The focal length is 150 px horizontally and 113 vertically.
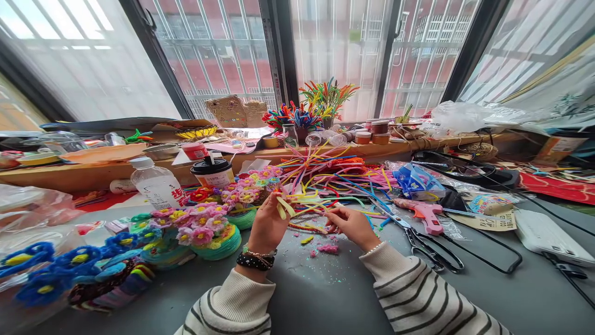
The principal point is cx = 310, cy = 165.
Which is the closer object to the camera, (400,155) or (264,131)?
(400,155)

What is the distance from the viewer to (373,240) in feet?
0.78

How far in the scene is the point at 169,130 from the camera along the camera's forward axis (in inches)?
34.08

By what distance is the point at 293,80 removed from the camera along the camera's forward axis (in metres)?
0.94

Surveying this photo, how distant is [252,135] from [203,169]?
553 mm

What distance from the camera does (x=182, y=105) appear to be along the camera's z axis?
96.4 cm

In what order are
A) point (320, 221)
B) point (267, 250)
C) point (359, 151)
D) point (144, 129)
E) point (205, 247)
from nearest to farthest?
1. point (267, 250)
2. point (205, 247)
3. point (320, 221)
4. point (359, 151)
5. point (144, 129)

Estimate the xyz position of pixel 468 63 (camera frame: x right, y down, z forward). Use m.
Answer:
(1.104, -0.946, 1.028)

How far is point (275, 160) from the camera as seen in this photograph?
53.3 cm

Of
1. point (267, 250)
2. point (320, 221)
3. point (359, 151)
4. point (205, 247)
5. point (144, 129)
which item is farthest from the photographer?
point (144, 129)

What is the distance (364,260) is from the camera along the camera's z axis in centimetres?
23.0

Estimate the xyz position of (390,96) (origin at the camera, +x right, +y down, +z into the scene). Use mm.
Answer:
(667, -767, 1226)

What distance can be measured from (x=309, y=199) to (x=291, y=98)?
37.09 inches

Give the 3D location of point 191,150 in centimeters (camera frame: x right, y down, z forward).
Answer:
(-36.8, -6.3, 45.7)

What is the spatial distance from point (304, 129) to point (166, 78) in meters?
0.97

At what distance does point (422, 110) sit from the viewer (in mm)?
1327

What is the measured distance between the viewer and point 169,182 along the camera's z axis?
0.32m

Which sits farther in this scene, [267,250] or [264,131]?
[264,131]

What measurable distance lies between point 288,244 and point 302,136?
1.679 ft

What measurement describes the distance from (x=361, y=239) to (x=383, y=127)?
0.53 m

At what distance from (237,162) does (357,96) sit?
1107 mm

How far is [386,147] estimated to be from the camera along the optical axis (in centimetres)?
61.2

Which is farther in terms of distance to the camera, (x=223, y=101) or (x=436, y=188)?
(x=223, y=101)
